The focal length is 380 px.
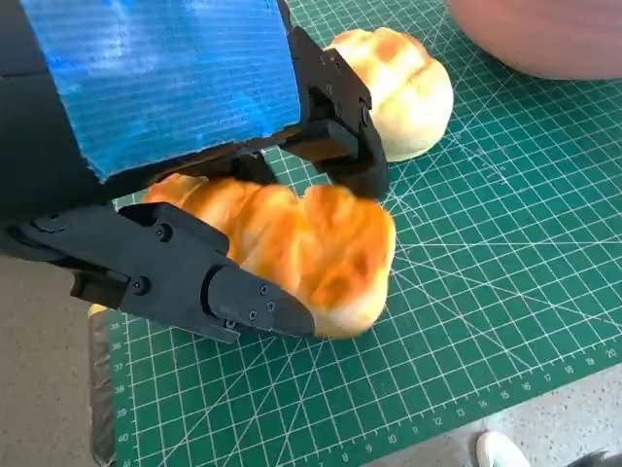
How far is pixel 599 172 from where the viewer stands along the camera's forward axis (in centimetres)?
19.8

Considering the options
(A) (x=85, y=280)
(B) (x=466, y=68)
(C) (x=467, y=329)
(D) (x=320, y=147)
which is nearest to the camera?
(A) (x=85, y=280)

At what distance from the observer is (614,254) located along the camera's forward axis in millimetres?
175

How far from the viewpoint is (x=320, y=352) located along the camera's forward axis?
164mm

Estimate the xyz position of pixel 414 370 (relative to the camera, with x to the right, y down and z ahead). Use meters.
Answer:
(0.043, 0.056, 0.158)

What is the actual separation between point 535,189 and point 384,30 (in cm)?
11.3

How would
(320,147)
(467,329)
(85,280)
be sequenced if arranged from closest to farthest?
(85,280), (320,147), (467,329)

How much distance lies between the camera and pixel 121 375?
0.166m

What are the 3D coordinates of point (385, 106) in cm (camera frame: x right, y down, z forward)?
(3.6, -6.2, 18.2)

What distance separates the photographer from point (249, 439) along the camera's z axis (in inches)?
5.90

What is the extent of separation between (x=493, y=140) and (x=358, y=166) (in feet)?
0.395

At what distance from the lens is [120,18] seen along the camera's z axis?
0.053 metres

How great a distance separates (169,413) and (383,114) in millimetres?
164

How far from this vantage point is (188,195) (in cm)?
13.3

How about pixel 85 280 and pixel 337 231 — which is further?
pixel 337 231

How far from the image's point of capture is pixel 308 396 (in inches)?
6.14

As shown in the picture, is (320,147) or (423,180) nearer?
(320,147)

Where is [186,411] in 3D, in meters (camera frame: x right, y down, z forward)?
(-0.051, 0.072, 0.156)

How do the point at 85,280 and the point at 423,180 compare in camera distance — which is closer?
the point at 85,280

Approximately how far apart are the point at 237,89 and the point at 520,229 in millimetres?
167

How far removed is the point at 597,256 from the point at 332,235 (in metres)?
0.129

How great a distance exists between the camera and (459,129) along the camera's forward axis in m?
0.219
